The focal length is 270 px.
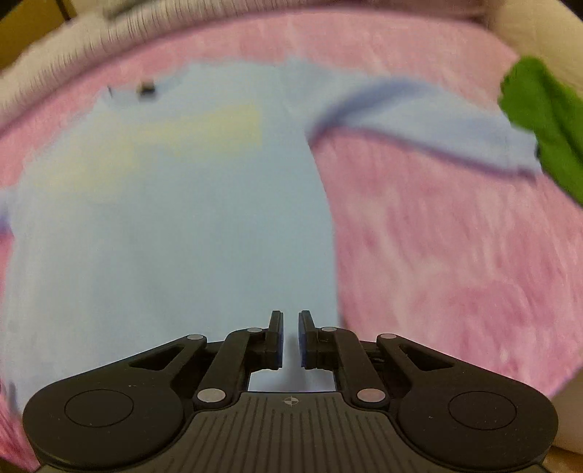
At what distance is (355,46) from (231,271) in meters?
0.456

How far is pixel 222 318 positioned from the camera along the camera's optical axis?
20.6 centimetres

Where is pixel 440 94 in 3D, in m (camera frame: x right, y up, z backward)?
(0.243, 0.233, -0.330)

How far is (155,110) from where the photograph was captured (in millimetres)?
351

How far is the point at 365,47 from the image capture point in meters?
0.393

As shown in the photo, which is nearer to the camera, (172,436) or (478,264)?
(172,436)

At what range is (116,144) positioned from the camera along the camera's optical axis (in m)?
0.317

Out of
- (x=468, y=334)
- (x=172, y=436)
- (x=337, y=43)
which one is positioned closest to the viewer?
(x=172, y=436)

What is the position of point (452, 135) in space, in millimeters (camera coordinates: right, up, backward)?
(219, 142, -289)

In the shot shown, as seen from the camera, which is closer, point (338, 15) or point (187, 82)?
point (187, 82)

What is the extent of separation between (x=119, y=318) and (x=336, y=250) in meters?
0.203

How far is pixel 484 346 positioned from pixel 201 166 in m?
0.327

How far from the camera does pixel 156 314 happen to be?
0.211m

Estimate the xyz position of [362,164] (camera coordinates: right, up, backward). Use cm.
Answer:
(8.2, 8.4, -27.5)

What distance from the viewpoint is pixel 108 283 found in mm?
223

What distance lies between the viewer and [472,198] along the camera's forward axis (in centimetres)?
24.5

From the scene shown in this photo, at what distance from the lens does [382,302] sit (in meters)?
0.207

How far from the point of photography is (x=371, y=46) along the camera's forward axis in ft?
1.297

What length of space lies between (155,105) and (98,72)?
33.9 cm

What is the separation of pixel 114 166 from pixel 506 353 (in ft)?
1.566

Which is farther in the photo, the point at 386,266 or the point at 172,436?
the point at 386,266

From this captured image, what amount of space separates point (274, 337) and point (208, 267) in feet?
0.476

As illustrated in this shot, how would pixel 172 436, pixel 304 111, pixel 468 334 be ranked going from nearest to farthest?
1. pixel 172 436
2. pixel 468 334
3. pixel 304 111
